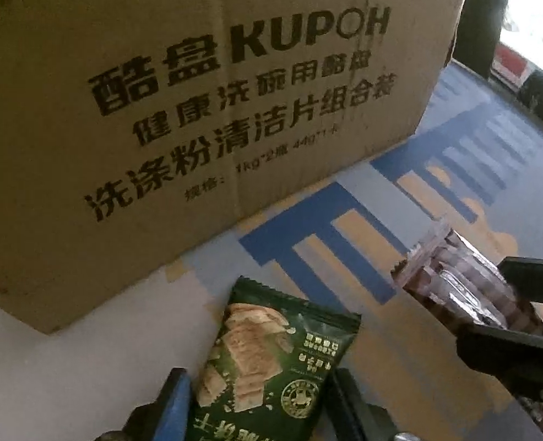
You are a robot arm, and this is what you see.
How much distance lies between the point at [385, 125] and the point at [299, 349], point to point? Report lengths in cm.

12

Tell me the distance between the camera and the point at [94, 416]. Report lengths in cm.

11

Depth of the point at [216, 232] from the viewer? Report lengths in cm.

15

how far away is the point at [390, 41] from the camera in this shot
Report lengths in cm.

12

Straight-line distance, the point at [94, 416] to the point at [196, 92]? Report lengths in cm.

13

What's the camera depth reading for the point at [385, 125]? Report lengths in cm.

17

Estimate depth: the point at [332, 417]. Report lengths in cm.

10

